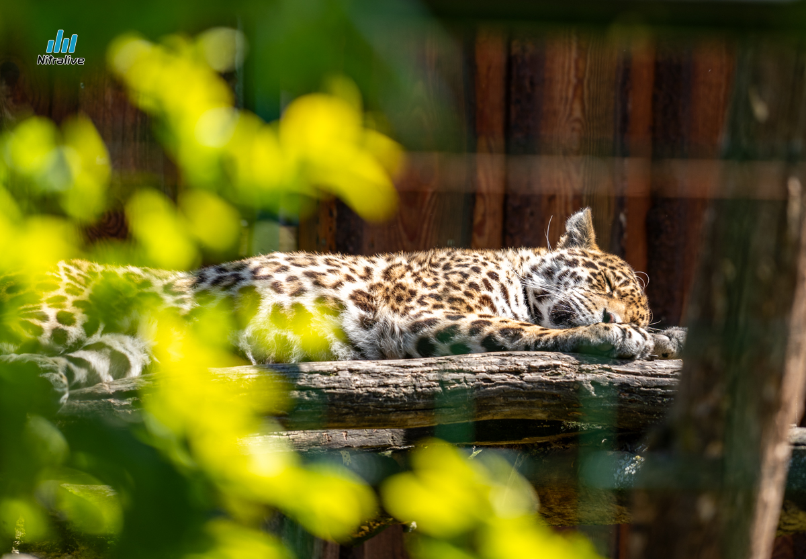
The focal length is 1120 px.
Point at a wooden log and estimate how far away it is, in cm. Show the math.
Location: (442, 390)
Opposite edges: (64, 405), (674, 385)
Span in the image = √((674 − 64)² + (405 − 385)²) = 610 px
Real span ≈ 120.0 cm
Depth = focal length × real span ÷ span in the image = 1120 × 120.0 ÷ 610 = 220.3 cm
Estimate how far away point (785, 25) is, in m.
1.318
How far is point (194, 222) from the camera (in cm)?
134.7
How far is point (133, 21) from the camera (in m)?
1.219
